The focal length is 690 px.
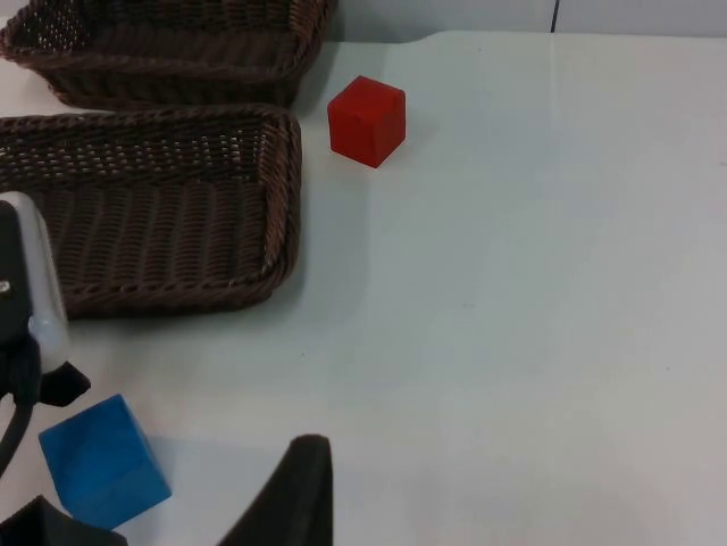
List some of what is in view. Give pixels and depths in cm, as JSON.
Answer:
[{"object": "red cube", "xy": [366, 120], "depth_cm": 55.9}]

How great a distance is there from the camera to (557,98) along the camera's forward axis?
0.65m

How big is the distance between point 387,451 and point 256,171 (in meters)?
0.26

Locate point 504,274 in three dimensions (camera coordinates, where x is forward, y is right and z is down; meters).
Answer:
(0.508, 0.105, -0.013)

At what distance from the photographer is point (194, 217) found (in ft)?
1.79

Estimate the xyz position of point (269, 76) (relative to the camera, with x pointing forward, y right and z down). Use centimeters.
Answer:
(57.5, -7.6, -17.9)

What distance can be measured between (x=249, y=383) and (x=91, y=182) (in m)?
0.24

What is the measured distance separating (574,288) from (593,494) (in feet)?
0.51

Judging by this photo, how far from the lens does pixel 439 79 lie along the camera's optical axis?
67.5 cm

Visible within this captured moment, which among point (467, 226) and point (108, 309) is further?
point (467, 226)

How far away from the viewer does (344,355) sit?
0.47 m

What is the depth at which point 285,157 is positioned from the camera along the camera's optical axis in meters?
0.52

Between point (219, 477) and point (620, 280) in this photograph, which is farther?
point (620, 280)

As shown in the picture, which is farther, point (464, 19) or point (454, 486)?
point (464, 19)

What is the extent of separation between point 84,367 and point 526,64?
1.612 ft

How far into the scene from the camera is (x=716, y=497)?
0.39m

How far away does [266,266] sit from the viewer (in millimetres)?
447

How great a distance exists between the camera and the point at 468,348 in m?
0.47
